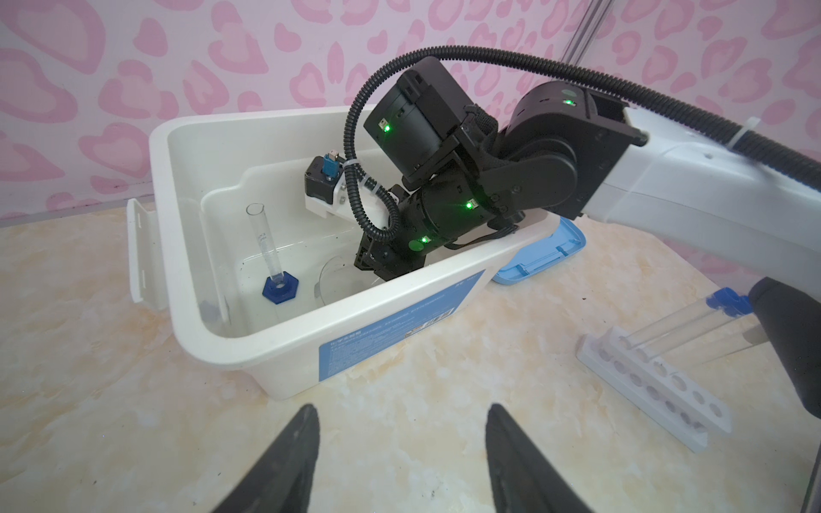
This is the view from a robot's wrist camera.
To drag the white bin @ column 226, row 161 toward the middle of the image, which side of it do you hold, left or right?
right
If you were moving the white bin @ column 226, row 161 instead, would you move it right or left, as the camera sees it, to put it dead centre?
right
